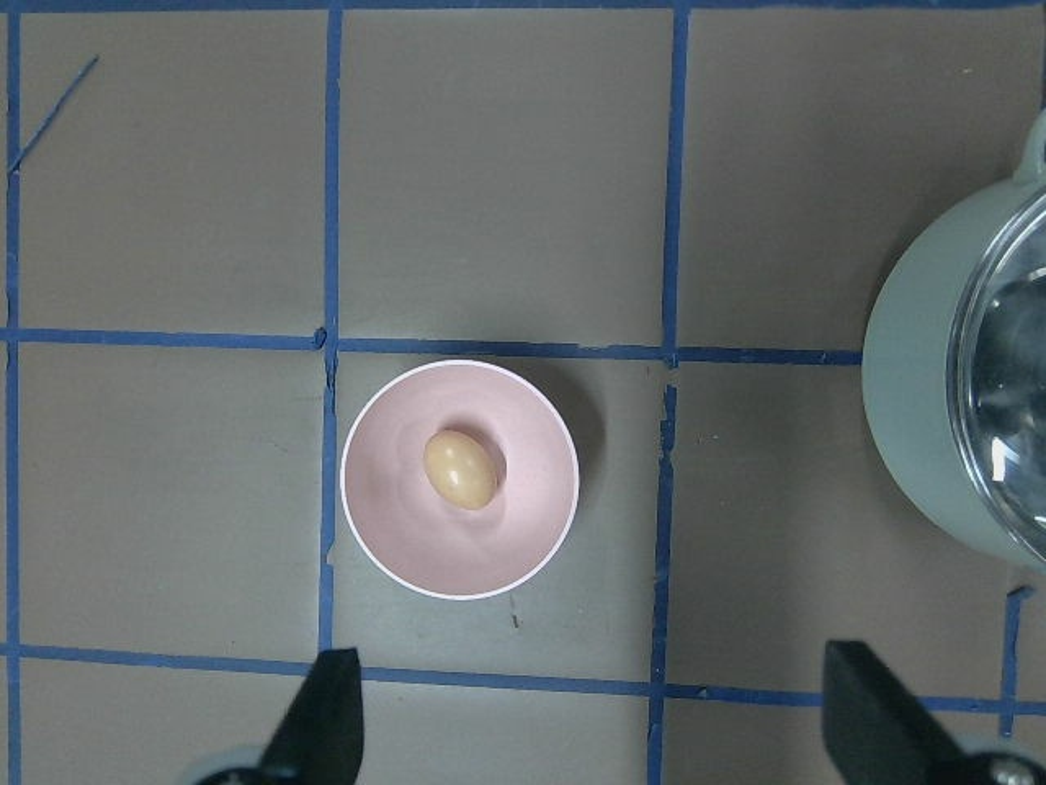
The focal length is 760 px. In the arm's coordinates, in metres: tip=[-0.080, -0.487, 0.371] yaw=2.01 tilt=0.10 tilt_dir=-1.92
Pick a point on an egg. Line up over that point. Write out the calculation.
Egg: at (460, 466)
Where the gripper would land: (583, 457)
Offset right in the image ≈ -0.082 m
Offset up in the image ≈ -0.002 m
Image right, in the arm's axes = (cos(yaw), sin(yaw)) = (cos(2.01), sin(2.01)) = (-0.425, 0.905)
Image up, in the arm's axes = (-sin(yaw), cos(yaw)) = (-0.905, -0.425)
Move = offset right · image right + offset up · image up = -0.082 · (-0.425, 0.905) + (-0.002) · (-0.905, -0.425) = (0.037, -0.073) m
Goal = tip + move = (-0.080, -0.487) + (0.037, -0.073) = (-0.043, -0.560) m
Length of the move = √(0.037² + (-0.073)²) = 0.082 m
Lined up before moving (within 0.02 m)? 0.082 ≥ 0.02, so no
